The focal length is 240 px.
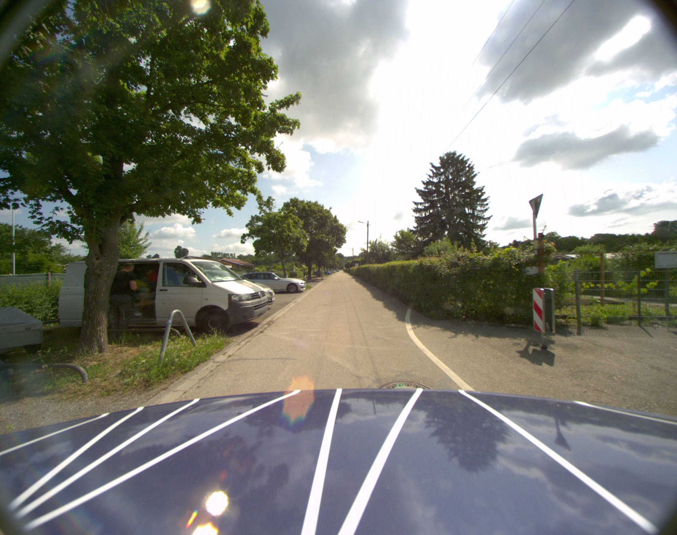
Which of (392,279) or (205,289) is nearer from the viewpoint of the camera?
(205,289)

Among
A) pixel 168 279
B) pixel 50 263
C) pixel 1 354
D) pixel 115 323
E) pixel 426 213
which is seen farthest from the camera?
pixel 426 213

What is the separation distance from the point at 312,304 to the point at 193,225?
7.41m

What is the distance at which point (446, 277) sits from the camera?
22.5ft

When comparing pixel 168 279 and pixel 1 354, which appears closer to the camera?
pixel 1 354

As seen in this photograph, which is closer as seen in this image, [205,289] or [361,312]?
[205,289]

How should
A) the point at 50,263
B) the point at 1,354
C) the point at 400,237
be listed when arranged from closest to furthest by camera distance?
the point at 1,354 < the point at 50,263 < the point at 400,237

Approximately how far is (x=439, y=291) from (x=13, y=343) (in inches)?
345

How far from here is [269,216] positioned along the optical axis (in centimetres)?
1678

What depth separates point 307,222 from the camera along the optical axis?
2931 cm

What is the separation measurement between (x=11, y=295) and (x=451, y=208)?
35488 mm

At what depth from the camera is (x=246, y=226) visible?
56.4ft

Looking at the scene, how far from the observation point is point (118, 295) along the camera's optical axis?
5.20 meters

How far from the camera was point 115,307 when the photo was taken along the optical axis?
16.8ft

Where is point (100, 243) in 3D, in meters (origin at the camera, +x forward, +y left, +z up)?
(4.25, 4.27, 0.48)

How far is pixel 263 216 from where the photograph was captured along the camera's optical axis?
58.9 ft

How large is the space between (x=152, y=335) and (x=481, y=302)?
8699mm

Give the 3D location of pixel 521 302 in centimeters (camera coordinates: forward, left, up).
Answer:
(567, -434, -76)

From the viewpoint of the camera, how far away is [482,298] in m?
6.09

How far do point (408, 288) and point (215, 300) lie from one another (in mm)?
6933

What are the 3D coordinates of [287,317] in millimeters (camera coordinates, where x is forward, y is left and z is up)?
(8317, 1827, -1661)

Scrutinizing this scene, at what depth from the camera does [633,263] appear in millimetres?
9797

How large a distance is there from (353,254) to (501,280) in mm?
62976
